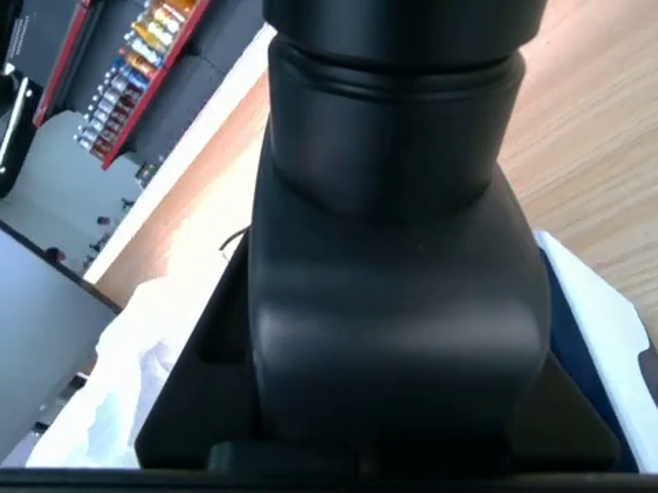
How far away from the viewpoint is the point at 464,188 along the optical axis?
0.204 feet

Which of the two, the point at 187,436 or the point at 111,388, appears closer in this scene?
the point at 187,436

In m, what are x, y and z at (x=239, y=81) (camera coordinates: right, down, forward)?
(-0.080, -0.149, 0.398)

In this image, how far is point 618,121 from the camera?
0.941ft

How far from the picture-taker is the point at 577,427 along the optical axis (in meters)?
0.072

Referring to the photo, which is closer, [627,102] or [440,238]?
[440,238]

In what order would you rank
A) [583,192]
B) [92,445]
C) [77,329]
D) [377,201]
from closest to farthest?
1. [377,201]
2. [583,192]
3. [92,445]
4. [77,329]

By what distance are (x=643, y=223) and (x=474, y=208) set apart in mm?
224

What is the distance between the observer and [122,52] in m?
1.886

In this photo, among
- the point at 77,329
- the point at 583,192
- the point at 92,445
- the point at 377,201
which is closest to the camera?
the point at 377,201

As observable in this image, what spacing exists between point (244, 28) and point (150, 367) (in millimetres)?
1846

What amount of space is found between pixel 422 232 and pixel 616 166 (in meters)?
0.266

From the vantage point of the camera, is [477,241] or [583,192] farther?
[583,192]

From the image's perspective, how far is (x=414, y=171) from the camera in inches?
2.27

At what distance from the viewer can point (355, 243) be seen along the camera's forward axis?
60 millimetres

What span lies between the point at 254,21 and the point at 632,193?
1972mm

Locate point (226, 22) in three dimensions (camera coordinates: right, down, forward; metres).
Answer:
(-0.443, -0.975, 1.918)

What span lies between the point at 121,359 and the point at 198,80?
1.953 m

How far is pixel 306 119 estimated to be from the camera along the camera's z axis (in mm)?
58

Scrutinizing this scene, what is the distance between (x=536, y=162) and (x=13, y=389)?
36.38 inches

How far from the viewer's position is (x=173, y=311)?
44.8 cm

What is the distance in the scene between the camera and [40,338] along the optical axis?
2.398ft

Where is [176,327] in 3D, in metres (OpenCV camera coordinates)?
(-0.156, 0.083, 0.454)
